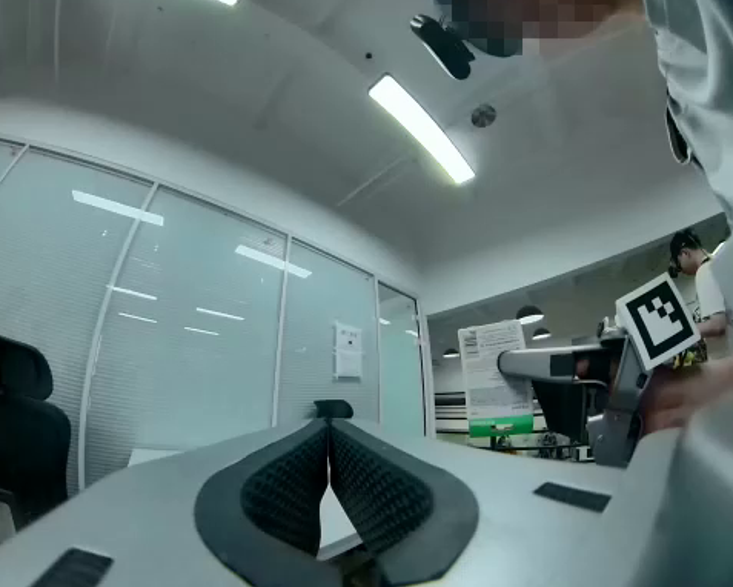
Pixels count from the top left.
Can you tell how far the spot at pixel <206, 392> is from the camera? About 1.14m.
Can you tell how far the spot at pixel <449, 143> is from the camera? About 1.83m.
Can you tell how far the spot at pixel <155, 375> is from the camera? About 0.95m.
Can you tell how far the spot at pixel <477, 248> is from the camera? About 3.57m.
